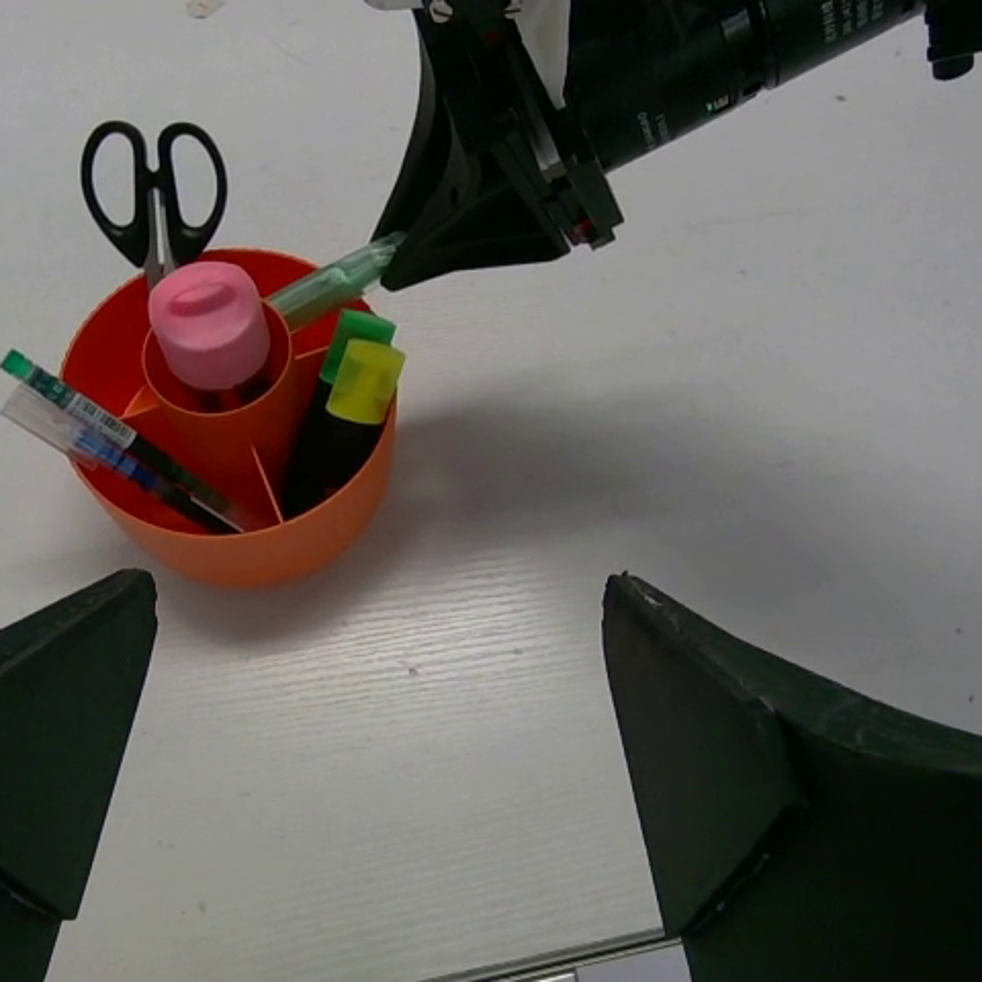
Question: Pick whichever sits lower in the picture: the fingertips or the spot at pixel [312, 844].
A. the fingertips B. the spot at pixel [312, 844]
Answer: B

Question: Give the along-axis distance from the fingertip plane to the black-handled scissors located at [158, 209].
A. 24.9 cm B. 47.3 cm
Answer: A

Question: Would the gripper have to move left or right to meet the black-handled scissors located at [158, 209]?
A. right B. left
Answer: B

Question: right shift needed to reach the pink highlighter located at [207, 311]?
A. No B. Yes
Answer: A

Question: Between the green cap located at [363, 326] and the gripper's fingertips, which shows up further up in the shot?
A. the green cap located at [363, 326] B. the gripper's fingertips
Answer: A

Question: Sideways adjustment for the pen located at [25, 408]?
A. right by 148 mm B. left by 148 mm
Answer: B

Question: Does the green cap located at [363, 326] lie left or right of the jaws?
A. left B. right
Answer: A

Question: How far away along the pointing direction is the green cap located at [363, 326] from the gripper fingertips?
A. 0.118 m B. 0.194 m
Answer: B

